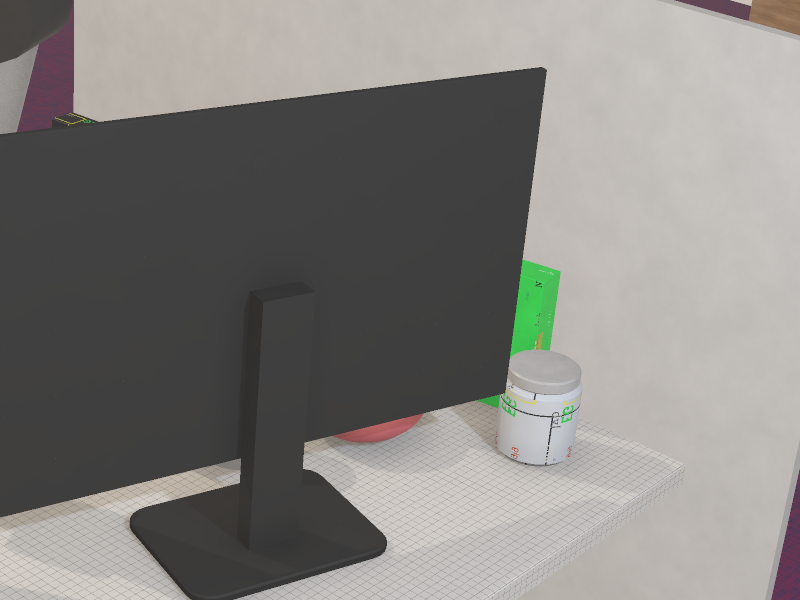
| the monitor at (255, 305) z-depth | 1.57 meters |
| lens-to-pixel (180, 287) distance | 1.53 meters |
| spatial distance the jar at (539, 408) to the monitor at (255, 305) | 0.41 meters |
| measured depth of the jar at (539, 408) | 1.85 meters |
